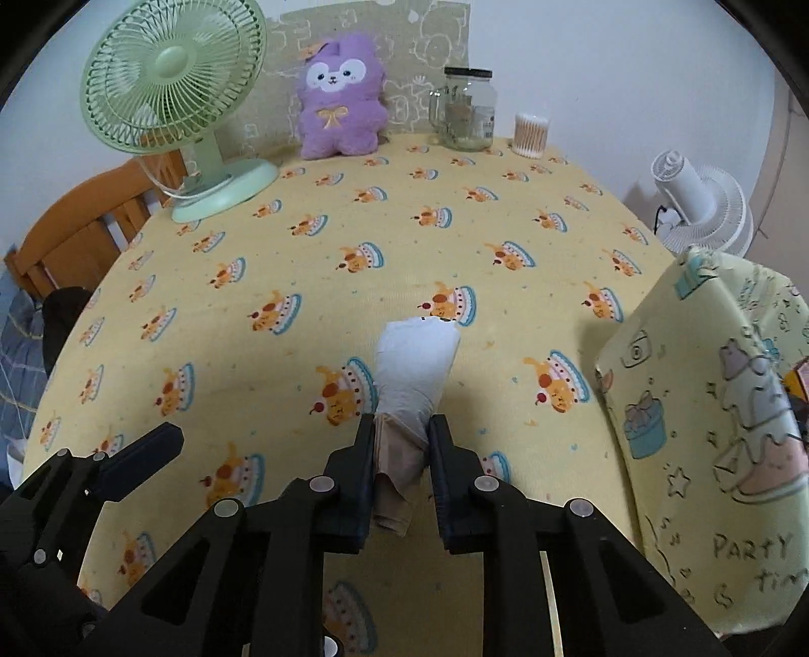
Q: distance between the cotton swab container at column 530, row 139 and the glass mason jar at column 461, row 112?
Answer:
12.1 cm.
